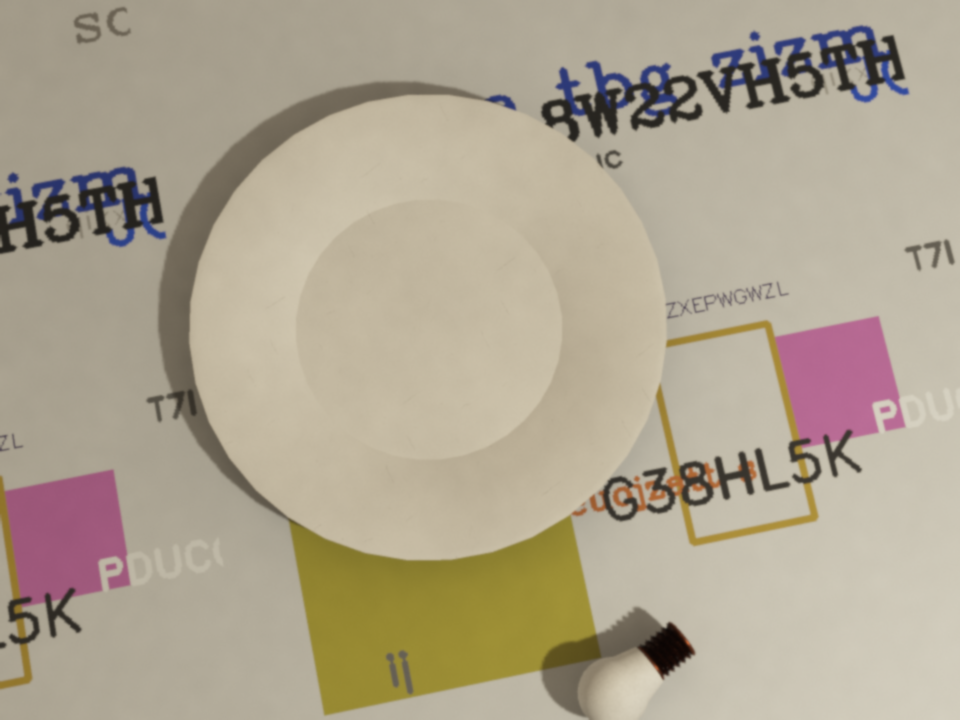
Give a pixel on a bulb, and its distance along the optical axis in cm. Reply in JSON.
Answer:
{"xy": [632, 676], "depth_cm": 63.2}

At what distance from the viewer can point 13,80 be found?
0.703 meters

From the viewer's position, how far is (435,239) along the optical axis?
27.03 inches

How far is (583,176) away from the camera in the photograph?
2.233ft

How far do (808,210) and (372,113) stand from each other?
18.8 cm

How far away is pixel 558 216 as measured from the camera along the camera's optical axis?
682 mm

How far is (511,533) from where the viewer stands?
2.134ft

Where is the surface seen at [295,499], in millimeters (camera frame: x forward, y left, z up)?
(653, 73, -55)

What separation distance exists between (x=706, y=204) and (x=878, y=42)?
0.105 metres

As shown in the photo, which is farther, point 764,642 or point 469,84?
point 469,84

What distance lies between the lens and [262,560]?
664 millimetres

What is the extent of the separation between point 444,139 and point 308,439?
137 millimetres

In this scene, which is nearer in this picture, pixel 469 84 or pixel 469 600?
pixel 469 600

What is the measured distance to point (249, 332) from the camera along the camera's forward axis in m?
0.671

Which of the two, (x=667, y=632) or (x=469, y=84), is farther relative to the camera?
(x=469, y=84)

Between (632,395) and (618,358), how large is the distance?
0.055 ft

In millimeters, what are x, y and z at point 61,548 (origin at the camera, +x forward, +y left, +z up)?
(664, 169, -76)

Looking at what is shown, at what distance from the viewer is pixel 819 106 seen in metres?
0.704
